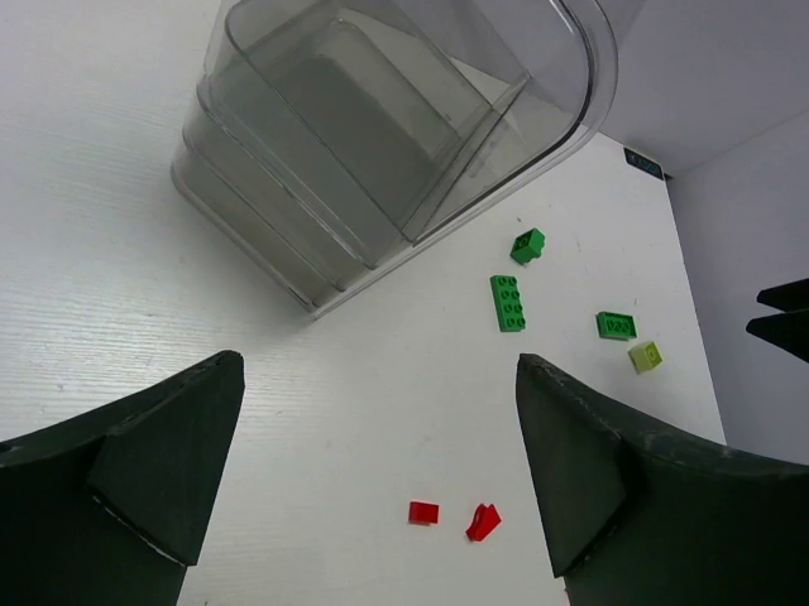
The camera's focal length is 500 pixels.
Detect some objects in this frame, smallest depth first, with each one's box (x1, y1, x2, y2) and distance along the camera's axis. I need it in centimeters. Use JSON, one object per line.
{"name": "red toy brick", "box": [408, 501, 439, 524], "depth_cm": 43.0}
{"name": "red toy brick", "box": [466, 504, 502, 542], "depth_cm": 45.8}
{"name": "green toy brick", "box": [490, 275, 526, 332], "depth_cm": 56.2}
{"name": "green toy brick", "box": [511, 229, 545, 264], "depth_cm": 57.9}
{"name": "green toy brick", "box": [597, 312, 637, 341], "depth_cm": 65.5}
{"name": "green toy brick", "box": [628, 341, 662, 374], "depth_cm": 66.2}

